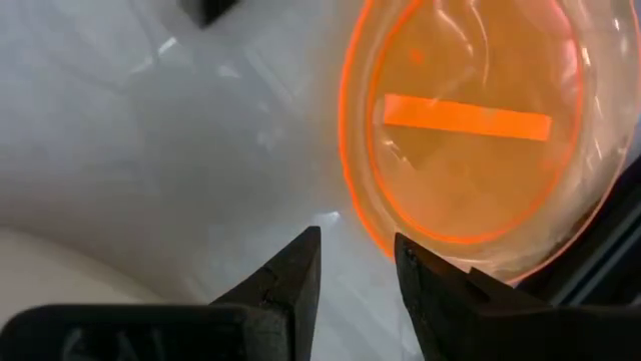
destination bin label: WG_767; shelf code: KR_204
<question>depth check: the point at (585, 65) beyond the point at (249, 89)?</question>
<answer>Yep</answer>
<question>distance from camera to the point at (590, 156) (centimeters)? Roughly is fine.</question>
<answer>It's about 18 centimeters away.</answer>
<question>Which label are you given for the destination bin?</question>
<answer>The destination bin label is WG_767.</answer>
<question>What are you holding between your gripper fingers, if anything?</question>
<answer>nothing</answer>
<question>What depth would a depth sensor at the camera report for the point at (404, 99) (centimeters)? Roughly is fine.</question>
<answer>Depth: 14 centimeters.</answer>
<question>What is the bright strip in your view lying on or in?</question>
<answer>the round translucent item</answer>
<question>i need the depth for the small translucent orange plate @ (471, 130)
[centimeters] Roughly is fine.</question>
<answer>I'd estimate 15 centimeters.</answer>
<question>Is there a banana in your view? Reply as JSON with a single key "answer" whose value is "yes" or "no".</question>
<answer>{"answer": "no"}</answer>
